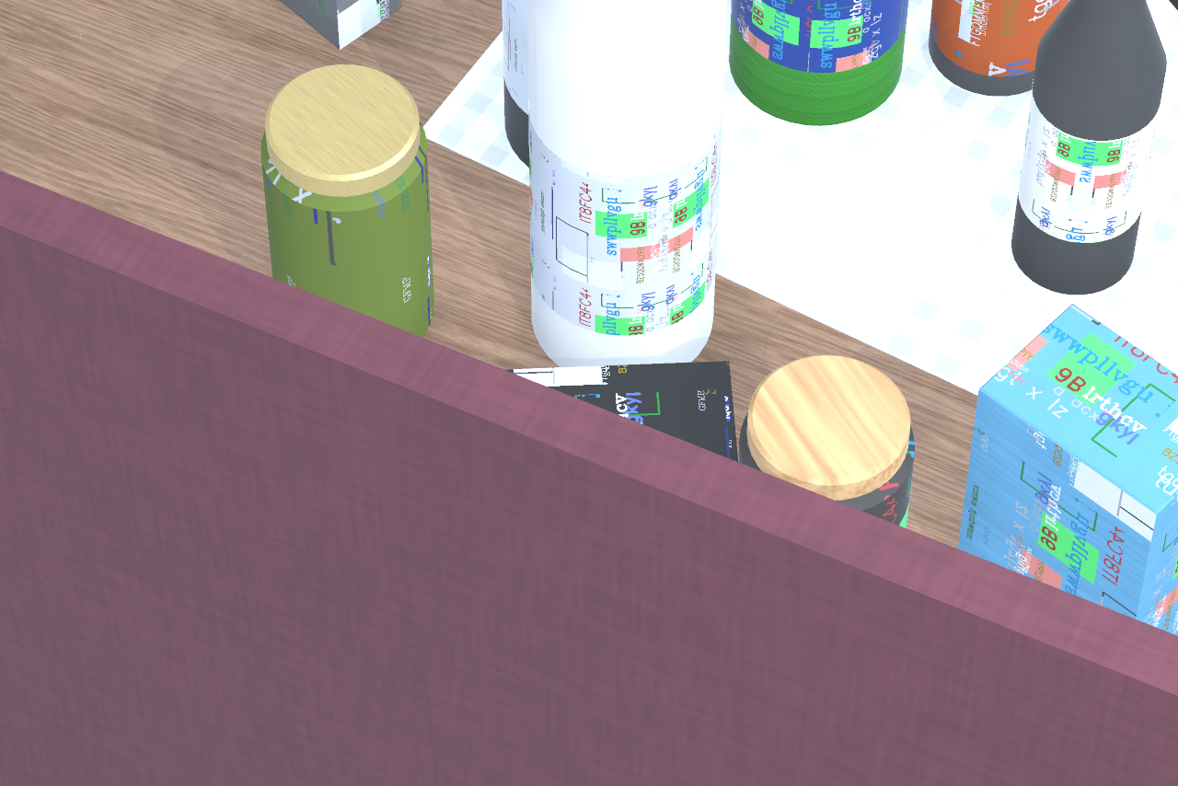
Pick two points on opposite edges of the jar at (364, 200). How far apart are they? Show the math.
Physical size ≈ 7.5 cm
Opposite edges: (266, 205), (429, 198)
Size in the image = √((429 - 266)² + (205 - 198)²) = 163 px
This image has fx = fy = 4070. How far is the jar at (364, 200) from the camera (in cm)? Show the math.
Depth = focal length · physical size / size in the image = 4070 · 7.5 / 163 = 187.3 cm
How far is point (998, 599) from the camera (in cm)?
122.9
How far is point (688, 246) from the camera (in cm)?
187.1
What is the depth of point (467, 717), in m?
1.416
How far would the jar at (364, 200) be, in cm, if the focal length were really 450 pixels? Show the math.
Depth = focal length · physical size / size in the image = 450 · 7.5 / 163 = 20.7 cm
